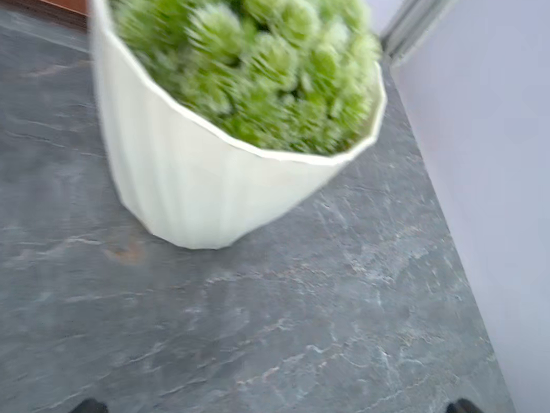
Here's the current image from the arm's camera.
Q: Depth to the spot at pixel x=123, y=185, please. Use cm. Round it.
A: around 19 cm
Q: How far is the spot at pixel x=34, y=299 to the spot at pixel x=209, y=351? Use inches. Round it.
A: around 4 in
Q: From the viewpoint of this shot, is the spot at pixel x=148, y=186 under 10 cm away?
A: no
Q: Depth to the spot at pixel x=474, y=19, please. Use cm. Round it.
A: around 45 cm
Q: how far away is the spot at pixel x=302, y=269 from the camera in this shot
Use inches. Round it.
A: around 10 in
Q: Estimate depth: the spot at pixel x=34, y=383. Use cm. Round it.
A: around 16 cm
